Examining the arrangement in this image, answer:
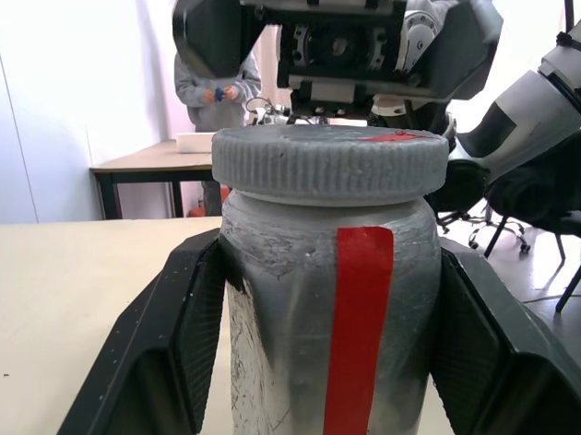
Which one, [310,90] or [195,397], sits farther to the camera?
[310,90]

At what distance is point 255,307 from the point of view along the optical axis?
0.076 meters

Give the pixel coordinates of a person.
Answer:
(215, 87)

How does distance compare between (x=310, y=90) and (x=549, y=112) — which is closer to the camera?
(x=310, y=90)

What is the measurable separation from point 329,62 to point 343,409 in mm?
127

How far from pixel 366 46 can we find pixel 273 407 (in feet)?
0.429

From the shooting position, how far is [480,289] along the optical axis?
0.225 ft

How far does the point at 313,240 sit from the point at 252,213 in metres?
0.015

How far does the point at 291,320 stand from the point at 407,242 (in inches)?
1.05

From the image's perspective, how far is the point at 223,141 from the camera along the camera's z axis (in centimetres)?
7.5

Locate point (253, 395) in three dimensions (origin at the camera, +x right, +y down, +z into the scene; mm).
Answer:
(-9, 43, 88)

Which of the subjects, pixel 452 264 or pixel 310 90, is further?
pixel 310 90

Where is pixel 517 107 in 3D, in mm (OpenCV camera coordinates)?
(198, -96, 315)

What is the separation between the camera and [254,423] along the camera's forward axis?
9.0 cm

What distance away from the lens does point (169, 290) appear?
0.071m

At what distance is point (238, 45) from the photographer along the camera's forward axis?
0.457 ft

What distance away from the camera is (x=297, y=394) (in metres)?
0.077

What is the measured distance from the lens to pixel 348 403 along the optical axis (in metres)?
0.076
